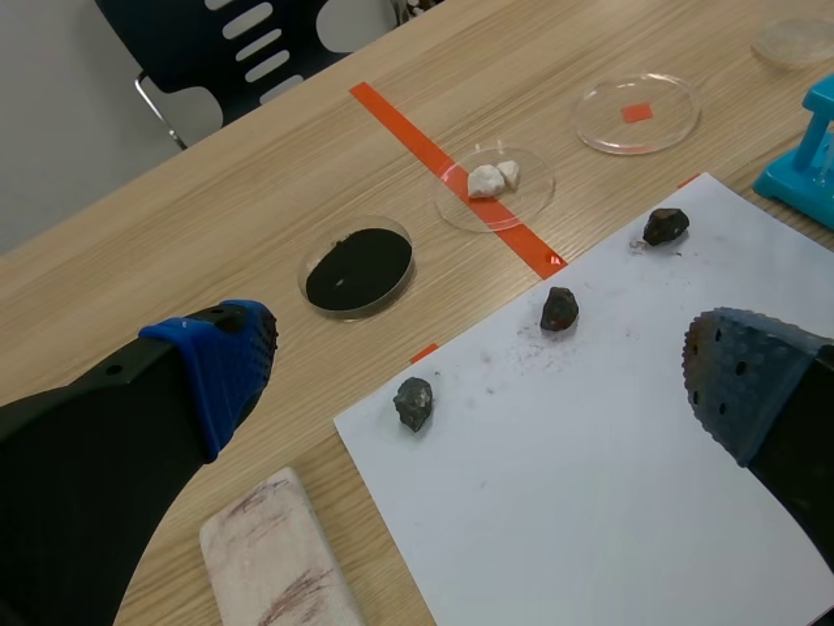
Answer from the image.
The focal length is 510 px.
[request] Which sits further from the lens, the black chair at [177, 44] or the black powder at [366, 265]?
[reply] black chair
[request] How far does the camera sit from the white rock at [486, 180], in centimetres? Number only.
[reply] 38.5
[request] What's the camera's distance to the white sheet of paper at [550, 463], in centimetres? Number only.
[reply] 27.1
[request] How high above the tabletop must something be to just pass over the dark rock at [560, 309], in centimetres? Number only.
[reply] 2.0
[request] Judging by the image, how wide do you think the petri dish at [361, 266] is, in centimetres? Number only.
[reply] 9.2
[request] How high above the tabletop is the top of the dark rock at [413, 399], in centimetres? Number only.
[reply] 2.0
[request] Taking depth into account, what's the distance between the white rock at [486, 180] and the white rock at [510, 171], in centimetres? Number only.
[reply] 1.9
